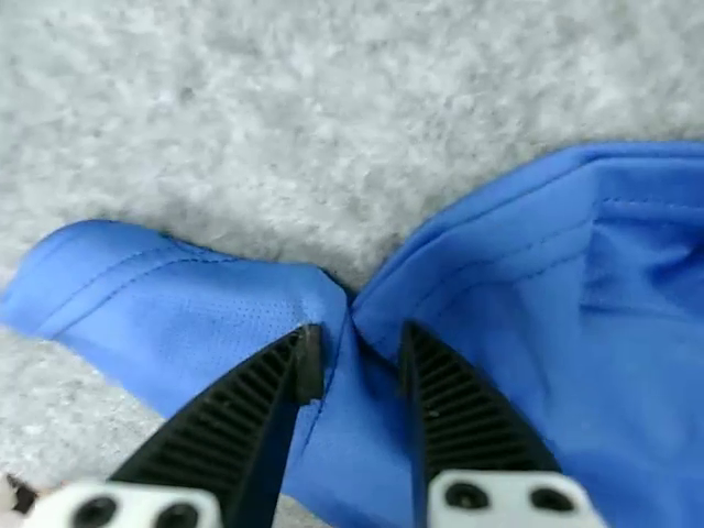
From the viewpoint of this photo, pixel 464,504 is 0.075 m away.
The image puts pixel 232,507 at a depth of 0.076 m.
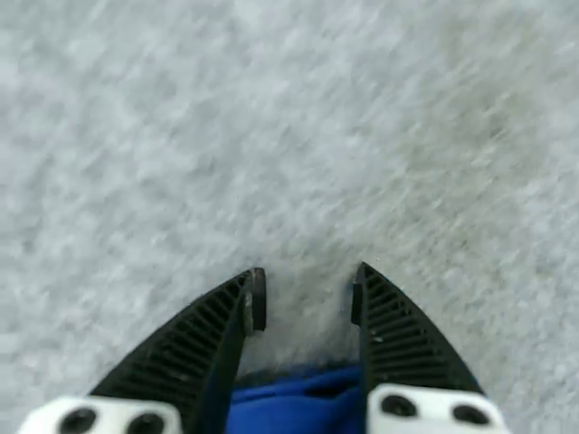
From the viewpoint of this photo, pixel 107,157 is 0.103 m away.
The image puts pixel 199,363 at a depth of 0.090 m.
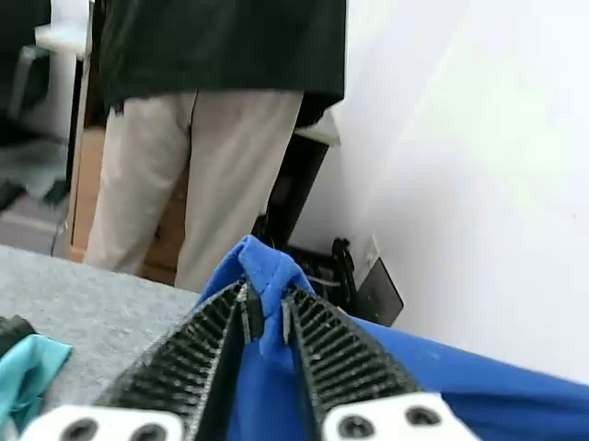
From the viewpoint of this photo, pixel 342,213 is 1.602 m away.
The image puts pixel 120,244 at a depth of 0.918 m.
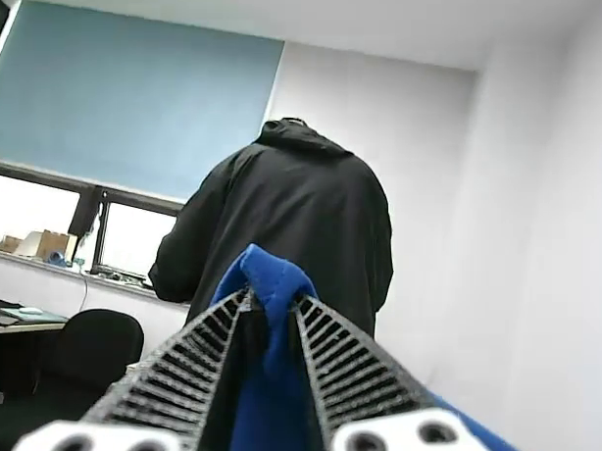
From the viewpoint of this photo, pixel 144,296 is 2.123 m away.
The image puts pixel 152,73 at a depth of 2.465 m.
